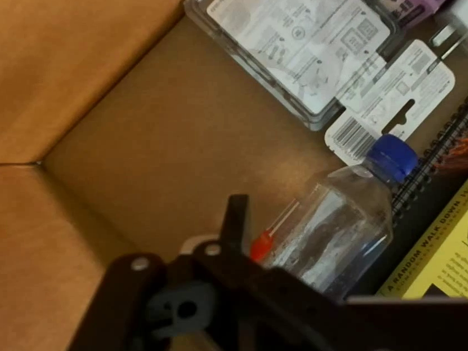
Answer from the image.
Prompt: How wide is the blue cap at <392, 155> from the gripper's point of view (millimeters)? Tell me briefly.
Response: The blue cap at <392, 155> is roughly 29 mm across.

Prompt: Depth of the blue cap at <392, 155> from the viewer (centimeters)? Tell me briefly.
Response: In this image, the depth of the blue cap at <392, 155> is roughly 26.0 cm.

